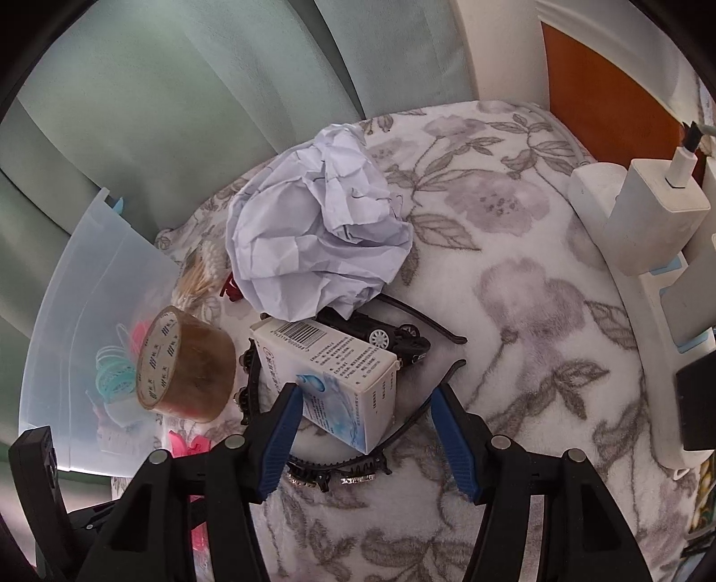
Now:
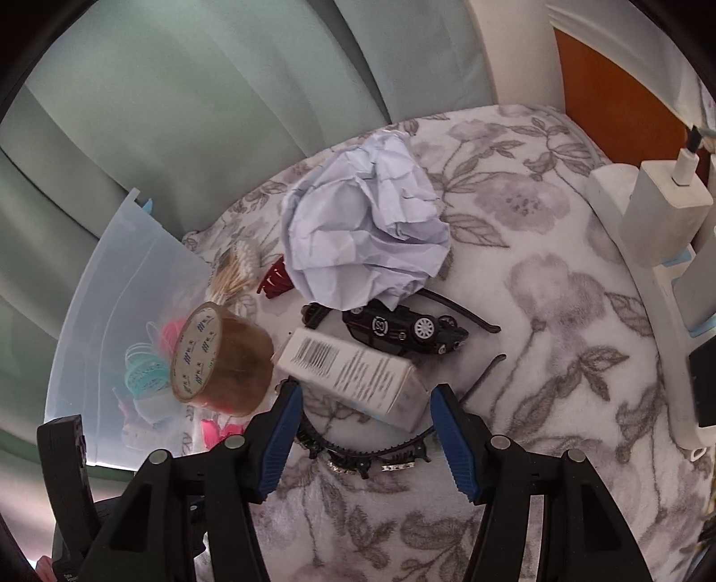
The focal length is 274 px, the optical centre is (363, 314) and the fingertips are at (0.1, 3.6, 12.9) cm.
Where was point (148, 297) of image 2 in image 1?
[117, 299]
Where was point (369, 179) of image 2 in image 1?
[321, 178]
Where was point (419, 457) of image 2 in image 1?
[378, 469]
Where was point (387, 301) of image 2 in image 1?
[341, 309]
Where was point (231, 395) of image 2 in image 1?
[194, 402]
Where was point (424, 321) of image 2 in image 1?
[378, 332]
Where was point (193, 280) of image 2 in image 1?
[163, 279]
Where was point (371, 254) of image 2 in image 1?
[319, 261]
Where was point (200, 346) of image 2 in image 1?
[165, 350]
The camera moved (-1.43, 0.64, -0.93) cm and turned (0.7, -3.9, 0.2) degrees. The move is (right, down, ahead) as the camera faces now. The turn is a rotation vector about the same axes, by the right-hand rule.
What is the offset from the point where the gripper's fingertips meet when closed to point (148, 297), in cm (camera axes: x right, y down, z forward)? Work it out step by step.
In image 1: (117, 299)
Lens distortion: too large to triangulate
Depth ≈ 22.2 cm
Right of the camera ≈ -22.5 cm
Down from the camera ≈ -1.8 cm
Offset = (right, down, depth) - fingertips = (-22.5, -1.8, 22.2) - (0.1, 3.6, 12.9) = (-22.6, -5.4, 9.3) cm
Would closing now pinch that exact spot? no
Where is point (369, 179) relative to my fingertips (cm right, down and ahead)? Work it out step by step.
In image 1: (321, 178)
Lens distortion: too large to triangulate
Depth ≈ 11.8 cm
Right of the camera ≈ 0.3 cm
Down from the camera ≈ -6.4 cm
Offset = (right, down, depth) - fingertips = (0.3, -6.4, 11.8) - (0.1, 3.6, 12.9) = (0.2, -10.0, -1.1) cm
Would closing now pinch that exact spot? no
